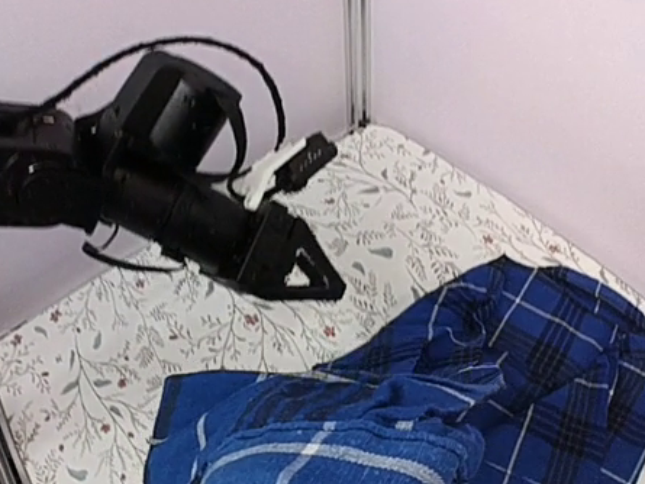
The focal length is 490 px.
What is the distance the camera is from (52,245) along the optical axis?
604 mm

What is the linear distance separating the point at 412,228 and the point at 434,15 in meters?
0.299

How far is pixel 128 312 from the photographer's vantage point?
571 millimetres

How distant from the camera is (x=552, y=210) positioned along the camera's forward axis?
2.071 ft

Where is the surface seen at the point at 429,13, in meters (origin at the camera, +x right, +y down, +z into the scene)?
(0.150, -0.318, 0.629)

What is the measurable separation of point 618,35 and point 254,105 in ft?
1.630

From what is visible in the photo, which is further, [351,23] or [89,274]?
[351,23]

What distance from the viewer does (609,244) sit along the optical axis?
22.58 inches

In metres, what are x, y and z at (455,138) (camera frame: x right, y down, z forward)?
(0.200, -0.156, 0.714)

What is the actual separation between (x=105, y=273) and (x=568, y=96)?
63.2 cm

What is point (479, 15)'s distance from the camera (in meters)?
0.571

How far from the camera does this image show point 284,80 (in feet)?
2.363

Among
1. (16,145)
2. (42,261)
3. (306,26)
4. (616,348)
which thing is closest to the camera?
(16,145)

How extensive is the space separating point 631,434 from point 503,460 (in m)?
0.155

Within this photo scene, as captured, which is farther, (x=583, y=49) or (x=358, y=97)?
(x=358, y=97)

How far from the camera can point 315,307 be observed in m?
0.565

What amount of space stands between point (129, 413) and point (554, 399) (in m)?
0.441

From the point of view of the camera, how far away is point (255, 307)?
56.8 cm

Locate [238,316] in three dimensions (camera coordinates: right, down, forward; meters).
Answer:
(-0.097, 0.086, 0.559)

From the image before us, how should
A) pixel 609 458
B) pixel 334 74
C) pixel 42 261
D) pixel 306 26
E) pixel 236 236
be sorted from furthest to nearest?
pixel 334 74, pixel 306 26, pixel 42 261, pixel 609 458, pixel 236 236

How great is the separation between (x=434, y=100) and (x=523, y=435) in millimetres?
492

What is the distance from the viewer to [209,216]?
13.19 inches

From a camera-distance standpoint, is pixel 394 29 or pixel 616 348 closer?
pixel 616 348
